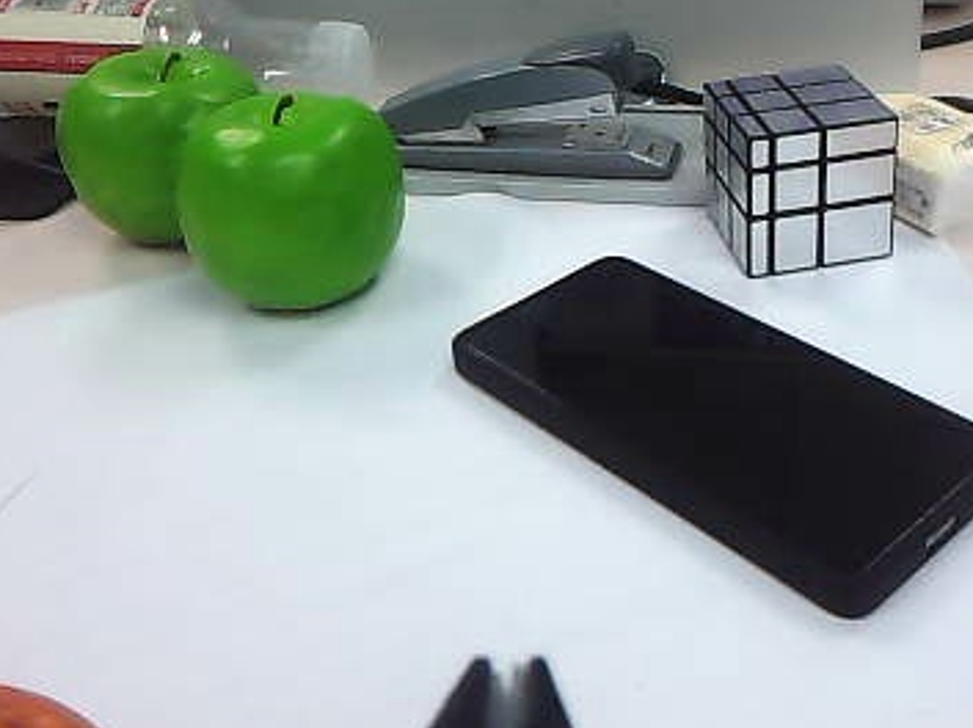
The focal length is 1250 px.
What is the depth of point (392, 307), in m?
0.461
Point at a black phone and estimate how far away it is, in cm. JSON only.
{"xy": [836, 478], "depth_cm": 34.5}
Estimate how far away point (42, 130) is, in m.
0.600
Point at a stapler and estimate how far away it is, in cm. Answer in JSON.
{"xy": [571, 119], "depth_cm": 54.3}
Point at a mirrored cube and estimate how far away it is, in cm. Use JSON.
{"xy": [800, 142], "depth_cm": 44.6}
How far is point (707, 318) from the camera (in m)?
0.420
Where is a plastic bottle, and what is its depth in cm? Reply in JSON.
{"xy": [15, 45], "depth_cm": 59.6}
